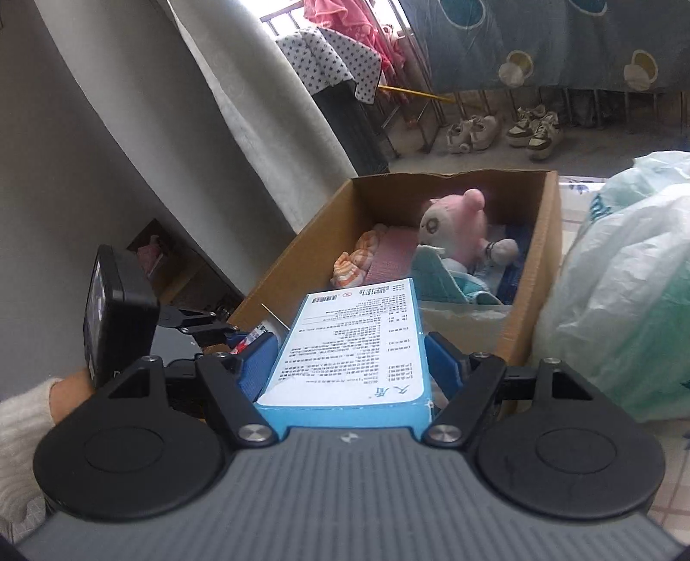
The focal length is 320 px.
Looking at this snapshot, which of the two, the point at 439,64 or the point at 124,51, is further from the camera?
the point at 439,64

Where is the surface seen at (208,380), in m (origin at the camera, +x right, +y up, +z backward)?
(-0.038, -0.030, -0.077)

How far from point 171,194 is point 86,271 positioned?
2.143ft

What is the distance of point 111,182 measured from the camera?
94.2 cm

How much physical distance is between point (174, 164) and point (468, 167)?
1.088 metres

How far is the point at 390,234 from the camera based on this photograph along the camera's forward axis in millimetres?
439

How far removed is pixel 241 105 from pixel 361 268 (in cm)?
54.7

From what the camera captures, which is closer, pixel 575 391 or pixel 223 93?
pixel 575 391

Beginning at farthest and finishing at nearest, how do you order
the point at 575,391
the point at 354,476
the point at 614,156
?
the point at 614,156, the point at 575,391, the point at 354,476

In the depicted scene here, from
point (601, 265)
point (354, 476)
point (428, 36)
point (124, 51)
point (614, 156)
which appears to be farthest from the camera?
point (428, 36)

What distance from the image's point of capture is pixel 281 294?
38.4 centimetres

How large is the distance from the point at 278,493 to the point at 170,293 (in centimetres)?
101.3

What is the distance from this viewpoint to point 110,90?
1.760ft

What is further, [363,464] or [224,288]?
[224,288]

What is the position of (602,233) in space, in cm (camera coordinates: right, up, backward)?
(17.7, 2.4, -17.3)

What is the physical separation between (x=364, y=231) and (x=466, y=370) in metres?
0.380

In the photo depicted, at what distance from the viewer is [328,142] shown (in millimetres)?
866

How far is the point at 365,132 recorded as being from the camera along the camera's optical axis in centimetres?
115.7

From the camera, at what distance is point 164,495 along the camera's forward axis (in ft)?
0.119

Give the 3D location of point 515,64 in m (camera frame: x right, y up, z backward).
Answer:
(0.705, 0.869, -1.037)

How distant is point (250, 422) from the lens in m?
0.061

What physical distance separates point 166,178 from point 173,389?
0.795 metres

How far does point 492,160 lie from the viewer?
1184 millimetres
